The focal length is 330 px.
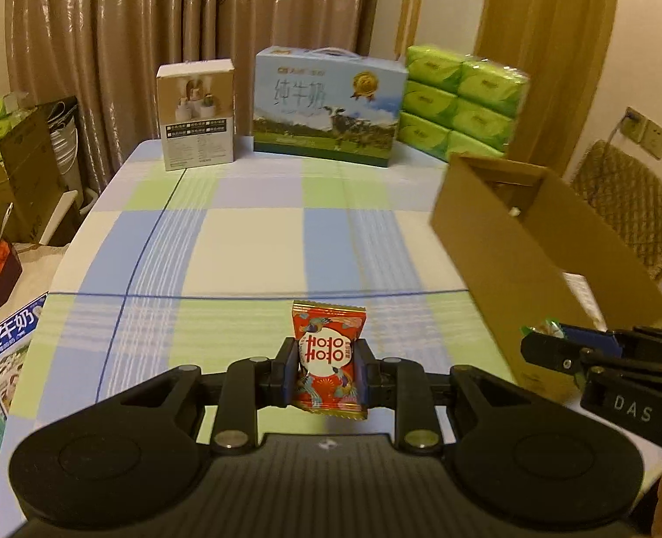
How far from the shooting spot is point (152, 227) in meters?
0.416

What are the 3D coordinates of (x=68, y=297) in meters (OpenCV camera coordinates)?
(-0.325, 0.036, 0.307)

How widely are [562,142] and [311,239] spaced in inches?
35.87

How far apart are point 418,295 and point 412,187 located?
0.879ft

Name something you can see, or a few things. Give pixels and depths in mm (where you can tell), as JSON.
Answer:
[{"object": "checked tablecloth", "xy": [248, 252], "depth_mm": 407}, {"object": "white product box", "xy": [198, 117], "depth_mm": 478}, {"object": "red candy packet", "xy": [329, 339], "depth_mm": 142}, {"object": "blue milk carton case", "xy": [326, 107], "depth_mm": 541}, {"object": "wicker chair", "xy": [627, 208]}, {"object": "cardboard box", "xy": [510, 252], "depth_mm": 313}]

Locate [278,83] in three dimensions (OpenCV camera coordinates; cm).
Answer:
(-9.3, -33.1, 50.9)

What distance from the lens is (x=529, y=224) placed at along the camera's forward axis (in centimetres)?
51.6

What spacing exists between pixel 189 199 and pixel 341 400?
0.444m

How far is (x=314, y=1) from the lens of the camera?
1.038 m

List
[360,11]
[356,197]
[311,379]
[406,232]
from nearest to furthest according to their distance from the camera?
1. [311,379]
2. [406,232]
3. [356,197]
4. [360,11]

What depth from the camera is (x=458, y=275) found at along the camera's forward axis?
0.424 meters

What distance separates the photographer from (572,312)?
0.753ft

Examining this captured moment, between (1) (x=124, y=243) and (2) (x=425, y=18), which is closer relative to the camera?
(1) (x=124, y=243)

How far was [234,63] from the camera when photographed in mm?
1142

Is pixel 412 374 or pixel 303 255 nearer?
pixel 412 374

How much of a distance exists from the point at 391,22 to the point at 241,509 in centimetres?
132.1

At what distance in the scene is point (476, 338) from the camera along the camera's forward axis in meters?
0.351

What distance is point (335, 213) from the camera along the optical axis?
48.9 centimetres
